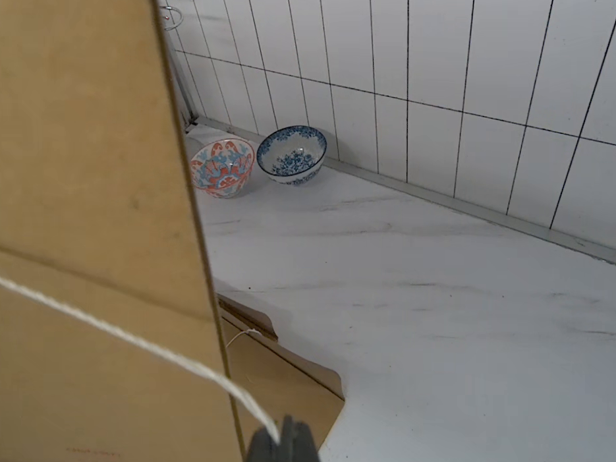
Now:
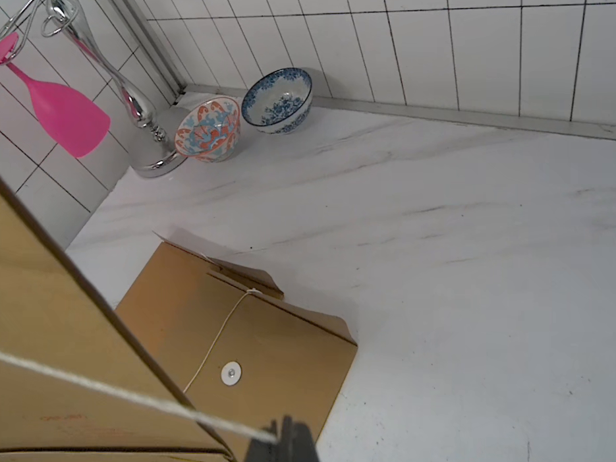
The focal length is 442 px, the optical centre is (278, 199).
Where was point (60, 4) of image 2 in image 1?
hidden
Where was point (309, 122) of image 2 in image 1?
[317, 179]
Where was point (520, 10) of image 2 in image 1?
[524, 129]
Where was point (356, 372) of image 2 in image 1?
[341, 425]
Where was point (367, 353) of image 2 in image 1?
[353, 409]
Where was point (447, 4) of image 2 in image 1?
[462, 108]
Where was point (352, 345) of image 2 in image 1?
[340, 398]
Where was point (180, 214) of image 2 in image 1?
hidden
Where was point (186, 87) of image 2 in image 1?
[198, 119]
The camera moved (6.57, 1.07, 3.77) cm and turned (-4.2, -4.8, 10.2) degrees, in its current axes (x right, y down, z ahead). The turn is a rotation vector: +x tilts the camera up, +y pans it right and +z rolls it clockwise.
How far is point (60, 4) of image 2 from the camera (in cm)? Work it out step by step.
Match in image 1: hidden, so can't triangulate
Depth by eye ≈ 62.7 cm
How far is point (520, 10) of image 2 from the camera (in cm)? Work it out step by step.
Match in image 1: (524, 129)
Lens distortion: small, but non-square pixels can throw off triangulation
Depth by eye ≈ 45.7 cm
